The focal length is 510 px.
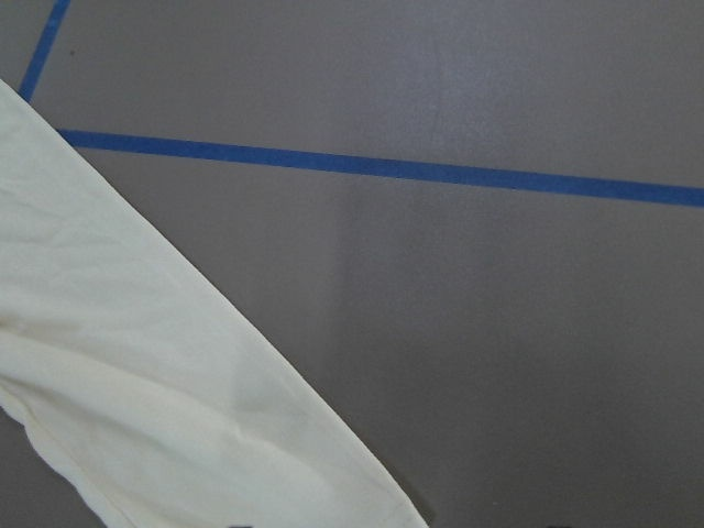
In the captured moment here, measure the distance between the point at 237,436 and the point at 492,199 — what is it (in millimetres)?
166

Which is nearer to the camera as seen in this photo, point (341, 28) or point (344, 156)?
point (344, 156)

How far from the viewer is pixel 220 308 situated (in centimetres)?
24.9

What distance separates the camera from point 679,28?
274 millimetres

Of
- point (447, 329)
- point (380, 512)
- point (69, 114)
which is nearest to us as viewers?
point (380, 512)

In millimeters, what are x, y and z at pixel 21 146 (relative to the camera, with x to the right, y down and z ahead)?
(-189, -66, 289)

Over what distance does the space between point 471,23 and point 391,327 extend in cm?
17.8

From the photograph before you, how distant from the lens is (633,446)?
0.710ft

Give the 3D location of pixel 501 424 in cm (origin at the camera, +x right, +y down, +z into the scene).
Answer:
(6.5, 7.1, 22.4)

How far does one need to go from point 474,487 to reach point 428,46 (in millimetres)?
227

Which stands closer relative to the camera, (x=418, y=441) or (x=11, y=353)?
(x=418, y=441)

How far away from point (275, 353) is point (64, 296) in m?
0.116

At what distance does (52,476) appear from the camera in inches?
9.18

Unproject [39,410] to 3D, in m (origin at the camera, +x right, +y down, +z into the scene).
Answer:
(-0.150, 0.071, 0.241)

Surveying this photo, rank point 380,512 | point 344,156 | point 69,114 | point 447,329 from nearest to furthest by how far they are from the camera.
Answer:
1. point 380,512
2. point 447,329
3. point 344,156
4. point 69,114

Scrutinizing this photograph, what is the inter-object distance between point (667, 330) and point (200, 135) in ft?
0.829

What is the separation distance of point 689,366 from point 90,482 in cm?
27.1

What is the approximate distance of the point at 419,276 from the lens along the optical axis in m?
0.246

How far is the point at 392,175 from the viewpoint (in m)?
0.263

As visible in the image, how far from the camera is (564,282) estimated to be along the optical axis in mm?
239

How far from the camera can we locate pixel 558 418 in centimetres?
22.2

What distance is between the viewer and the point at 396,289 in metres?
0.246

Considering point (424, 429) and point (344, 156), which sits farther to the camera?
point (344, 156)
